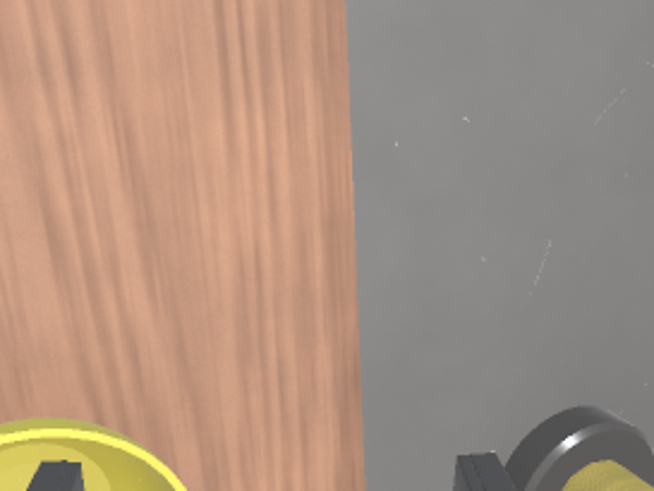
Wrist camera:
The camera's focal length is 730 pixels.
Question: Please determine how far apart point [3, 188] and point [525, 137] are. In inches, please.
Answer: I get 8.5 inches.

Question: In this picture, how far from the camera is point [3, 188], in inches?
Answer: Estimated at 9.6 inches.

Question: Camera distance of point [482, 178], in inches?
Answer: Roughly 12.8 inches.

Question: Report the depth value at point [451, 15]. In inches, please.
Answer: Looks like 11.7 inches.

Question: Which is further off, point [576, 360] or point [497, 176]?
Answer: Looks like point [576, 360].

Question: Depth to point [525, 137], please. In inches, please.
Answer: Maybe 12.9 inches.

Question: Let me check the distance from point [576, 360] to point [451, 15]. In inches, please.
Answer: Best guess: 7.4 inches.

